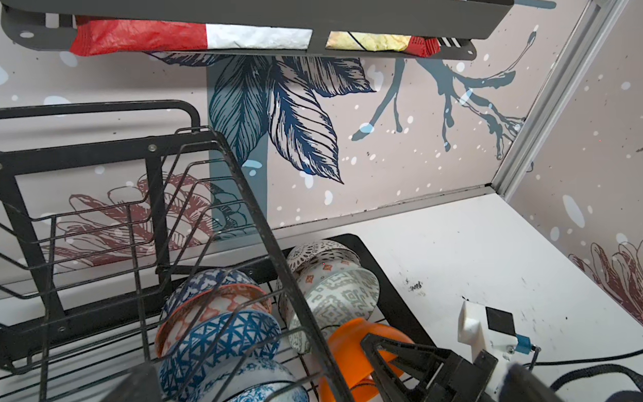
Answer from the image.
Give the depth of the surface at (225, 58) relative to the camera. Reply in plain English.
The camera depth at the surface at (225, 58) is 0.412 meters.
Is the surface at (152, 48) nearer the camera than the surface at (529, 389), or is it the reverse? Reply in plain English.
The nearer to the camera, of the surface at (152, 48) and the surface at (529, 389), is the surface at (529, 389).
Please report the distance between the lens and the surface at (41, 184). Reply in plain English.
The camera's distance to the surface at (41, 184) comes out to 0.408 meters.
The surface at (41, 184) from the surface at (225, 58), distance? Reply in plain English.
The direct distance between the surface at (41, 184) and the surface at (225, 58) works out to 0.253 meters.
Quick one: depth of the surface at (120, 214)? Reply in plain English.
From the viewpoint of this photo, the surface at (120, 214) is 0.472 meters away.
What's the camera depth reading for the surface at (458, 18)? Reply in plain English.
The camera sees the surface at (458, 18) at a depth of 0.304 meters.
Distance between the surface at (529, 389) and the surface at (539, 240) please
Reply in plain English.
distance from the surface at (529, 389) to the surface at (539, 240) is roughly 0.699 meters
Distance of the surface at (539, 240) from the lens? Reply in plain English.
The surface at (539, 240) lies at roughly 0.671 meters from the camera.
